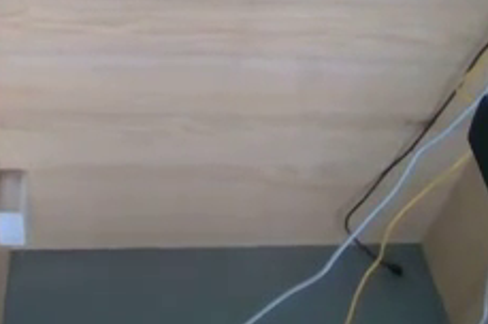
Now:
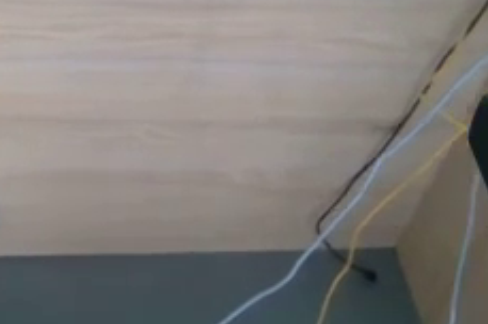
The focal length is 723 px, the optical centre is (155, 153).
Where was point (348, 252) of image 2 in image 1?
[379, 248]
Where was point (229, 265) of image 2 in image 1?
[257, 260]
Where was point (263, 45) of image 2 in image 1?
[300, 41]
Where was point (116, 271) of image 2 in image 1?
[146, 265]
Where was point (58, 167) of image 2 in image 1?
[93, 161]
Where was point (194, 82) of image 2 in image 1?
[231, 77]
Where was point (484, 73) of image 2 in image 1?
out of view
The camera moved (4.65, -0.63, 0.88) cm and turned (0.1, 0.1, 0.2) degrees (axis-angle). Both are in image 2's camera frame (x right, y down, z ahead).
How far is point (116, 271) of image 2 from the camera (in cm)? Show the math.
Same point in image 1: (146, 265)
Lens distortion: small
With the camera's turn undone = (146, 265) rotated by (-0.1, -0.1, -0.2) degrees = (145, 266)
Parallax in x = 145 − 116 = 29 px
Pixels from centre = 145 − 155 = -10 px
Depth = (focal length × move right − pixels from centre × move ahead) / parallax = (723 × 4.65 − (-10) × 0.88) / 29 = (3361.95 − (-8.8)) / 29 = 3370.75 / 29 = 116.2 cm
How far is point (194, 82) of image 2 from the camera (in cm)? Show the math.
Same point in image 1: (231, 77)
Lens distortion: small
With the camera's turn undone = (231, 77) rotated by (-0.1, -0.1, -0.2) degrees = (229, 78)
Parallax in x = 229 − 194 = 35 px
Pixels from centre = 229 − 155 = 74 px
Depth = (focal length × move right − pixels from centre × move ahead) / parallax = (723 × 4.65 − 74 × 0.88) / 35 = (3361.95 − 65.12) / 35 = 3296.83 / 35 = 94.2 cm
